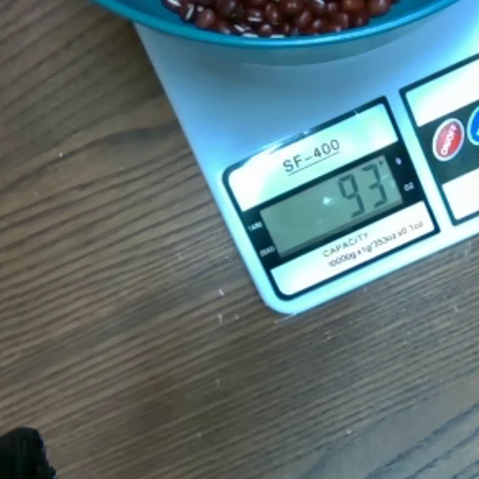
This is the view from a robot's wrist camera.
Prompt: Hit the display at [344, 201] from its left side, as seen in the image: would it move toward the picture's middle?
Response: no

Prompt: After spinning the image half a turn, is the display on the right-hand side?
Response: no

